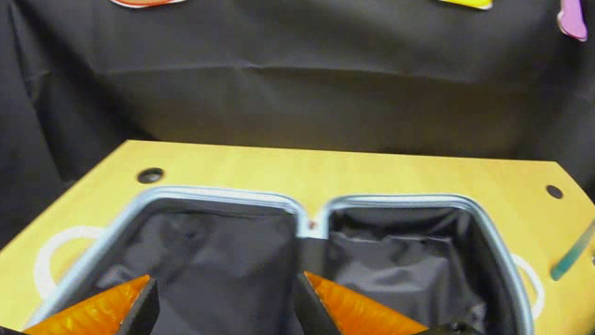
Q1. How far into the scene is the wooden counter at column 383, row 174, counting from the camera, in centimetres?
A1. 50.7

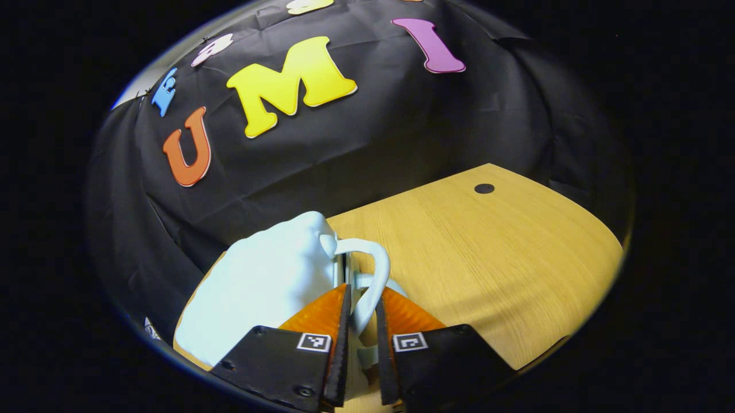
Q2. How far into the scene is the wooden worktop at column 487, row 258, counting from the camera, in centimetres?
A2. 23.2

